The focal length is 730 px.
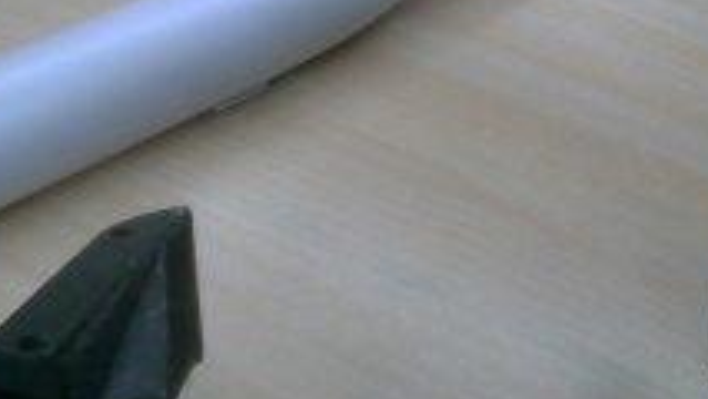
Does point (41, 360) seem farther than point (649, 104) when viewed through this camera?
No

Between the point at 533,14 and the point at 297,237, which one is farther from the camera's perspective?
the point at 533,14

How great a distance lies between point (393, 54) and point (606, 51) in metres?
0.049

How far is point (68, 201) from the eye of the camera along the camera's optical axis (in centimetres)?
14.8

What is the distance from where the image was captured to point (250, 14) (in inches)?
5.77

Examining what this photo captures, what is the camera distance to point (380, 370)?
5.10 inches

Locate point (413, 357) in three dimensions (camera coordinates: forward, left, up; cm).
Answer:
(13.0, -1.1, -2.9)

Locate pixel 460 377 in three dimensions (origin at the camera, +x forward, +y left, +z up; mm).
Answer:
(128, -19, -32)

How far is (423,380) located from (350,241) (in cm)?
3.1

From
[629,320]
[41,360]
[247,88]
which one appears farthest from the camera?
[247,88]

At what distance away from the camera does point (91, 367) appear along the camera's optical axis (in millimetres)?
68

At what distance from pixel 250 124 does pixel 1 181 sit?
0.161 feet

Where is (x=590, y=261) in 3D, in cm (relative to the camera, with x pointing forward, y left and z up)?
(13.8, -4.6, -1.2)

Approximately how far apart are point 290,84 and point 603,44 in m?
0.072

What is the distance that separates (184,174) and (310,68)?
0.037 meters

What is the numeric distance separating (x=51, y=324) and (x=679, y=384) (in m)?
0.106

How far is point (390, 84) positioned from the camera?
0.160 metres

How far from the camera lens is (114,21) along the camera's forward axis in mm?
145

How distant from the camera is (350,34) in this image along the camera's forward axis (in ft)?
0.545

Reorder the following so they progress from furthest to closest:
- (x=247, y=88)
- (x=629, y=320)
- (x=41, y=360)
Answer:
(x=247, y=88), (x=629, y=320), (x=41, y=360)

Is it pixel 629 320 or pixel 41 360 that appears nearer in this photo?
pixel 41 360

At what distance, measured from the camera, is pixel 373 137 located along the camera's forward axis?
0.503 feet

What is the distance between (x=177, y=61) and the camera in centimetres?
14.4
